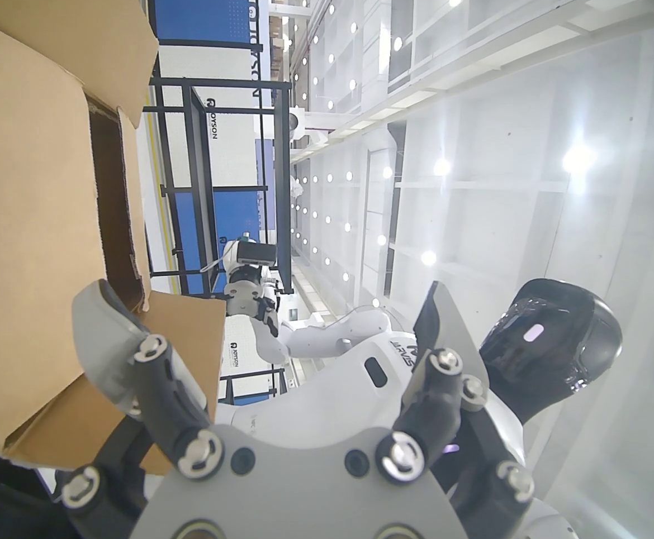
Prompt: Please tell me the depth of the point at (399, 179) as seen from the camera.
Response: Maybe 5.3 m.

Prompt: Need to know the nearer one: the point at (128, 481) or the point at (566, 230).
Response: That would be the point at (128, 481).

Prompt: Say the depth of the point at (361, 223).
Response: Close to 5.8 m.

